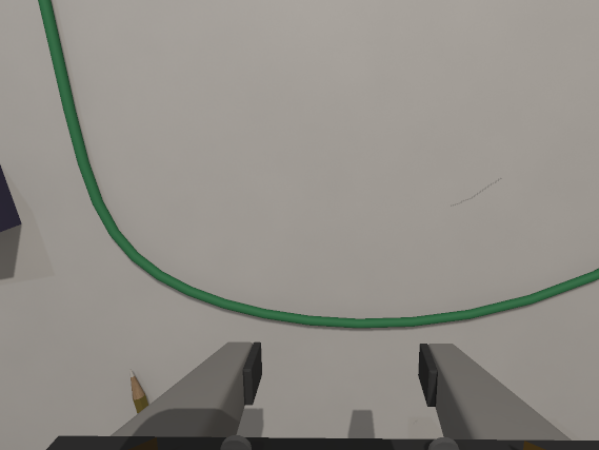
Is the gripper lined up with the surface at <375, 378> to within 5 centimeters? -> no
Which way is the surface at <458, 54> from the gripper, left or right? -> Right, no doubt.
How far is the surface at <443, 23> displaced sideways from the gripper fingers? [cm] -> Probably 4.5 centimeters right.
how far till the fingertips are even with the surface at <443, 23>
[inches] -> It's 3.8 inches.
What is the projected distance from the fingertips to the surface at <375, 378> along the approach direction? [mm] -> 98 millimeters.
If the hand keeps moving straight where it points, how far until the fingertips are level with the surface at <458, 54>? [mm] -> Looks like 97 millimeters.
